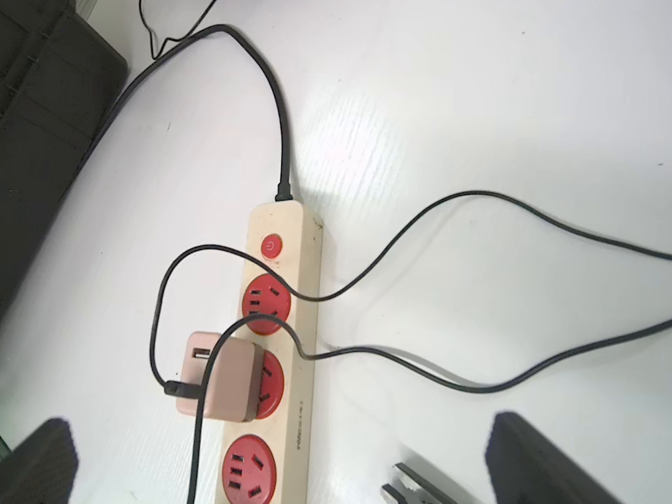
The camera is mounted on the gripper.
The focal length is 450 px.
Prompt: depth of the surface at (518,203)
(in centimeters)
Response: 27.8 cm

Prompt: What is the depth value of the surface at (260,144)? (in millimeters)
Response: 376 mm

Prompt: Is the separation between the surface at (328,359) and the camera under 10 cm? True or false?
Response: False

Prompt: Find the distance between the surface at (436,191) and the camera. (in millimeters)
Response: 301 mm

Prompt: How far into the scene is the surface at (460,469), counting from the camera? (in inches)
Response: 10.2 in

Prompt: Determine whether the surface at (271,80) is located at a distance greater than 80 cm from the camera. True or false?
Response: False

